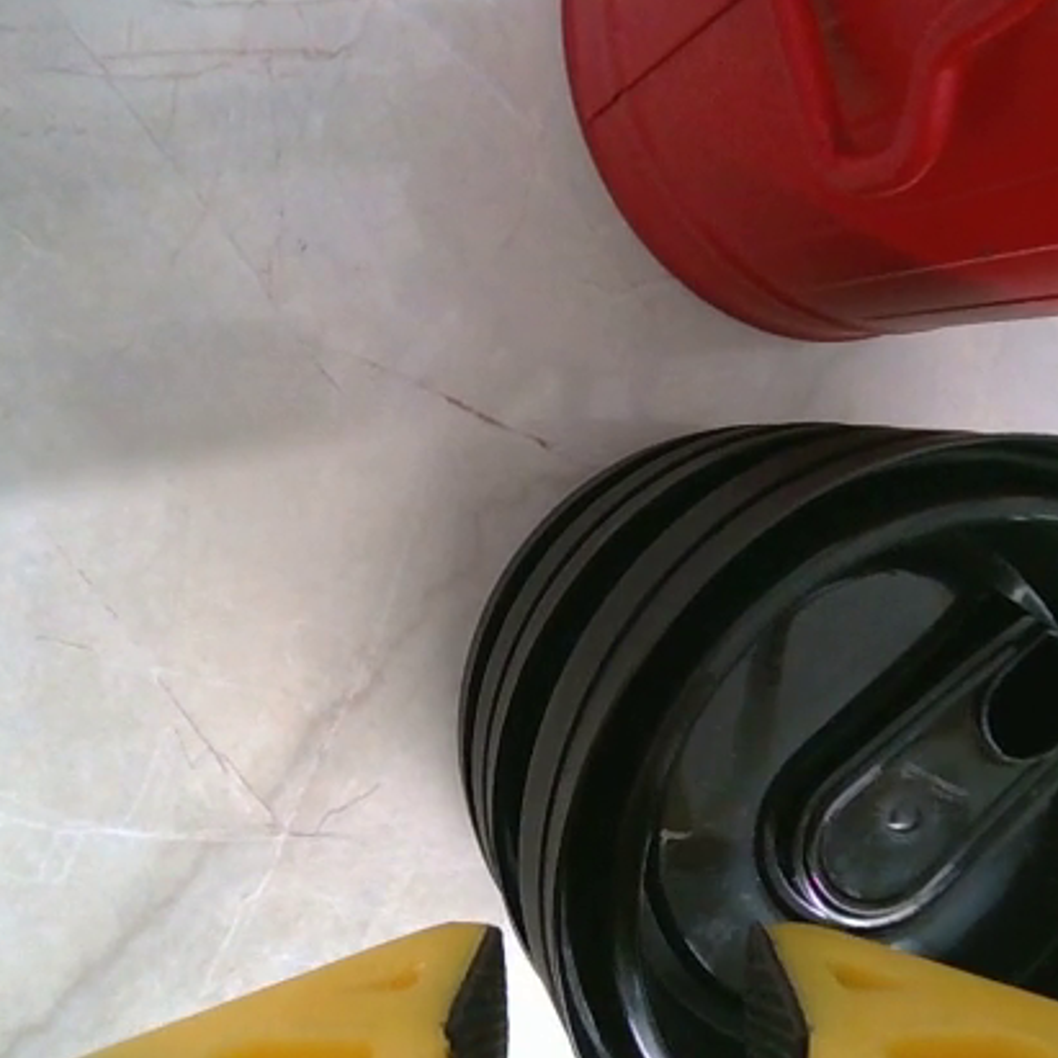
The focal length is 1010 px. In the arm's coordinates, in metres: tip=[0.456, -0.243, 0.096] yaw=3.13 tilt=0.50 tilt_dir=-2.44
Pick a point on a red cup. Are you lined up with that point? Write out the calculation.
Red cup: pixel (1046, 129)
Going straight down, the gripper lands at: (613, 959)
Error right in the picture ≈ 0.030 m
Error up in the picture ≈ 0.073 m
Picture right, in the arm's axes = (cos(yaw), sin(yaw)) = (cos(3.13), sin(3.13)) = (-1.000, 0.012)
Picture up, in the arm's axes = (-sin(yaw), cos(yaw)) = (-0.012, -1.000)
Move = error right × picture right + error up × picture up = 0.030 × (-1.000, 0.012) + 0.073 × (-0.012, -1.000) = (-0.031, -0.073) m
New position = tip + move = (0.456, -0.243) + (-0.031, -0.073) = (0.425, -0.316) m
Length of the move = √((-0.031)² + (-0.073)²) = 0.079 m
Lined up (within 0.02 m)? 0.079 ≥ 0.02, so no
